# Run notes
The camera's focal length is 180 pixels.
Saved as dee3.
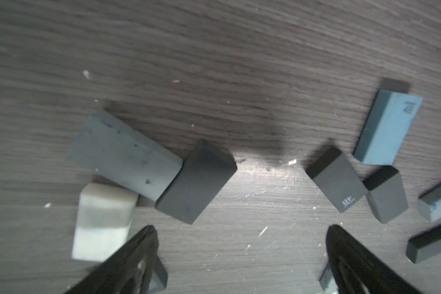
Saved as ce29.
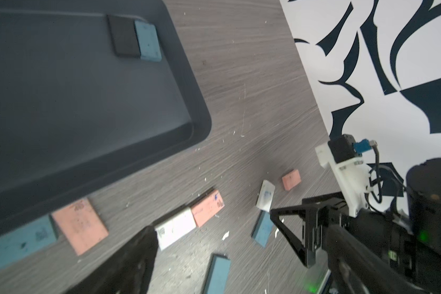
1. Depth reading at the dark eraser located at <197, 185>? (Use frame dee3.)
The camera is 97 millimeters from the dark eraser located at <197, 185>.
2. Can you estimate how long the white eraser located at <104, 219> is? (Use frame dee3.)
About 45 millimeters.
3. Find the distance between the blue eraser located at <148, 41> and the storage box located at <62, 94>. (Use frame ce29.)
About 110 millimeters, straight-line.
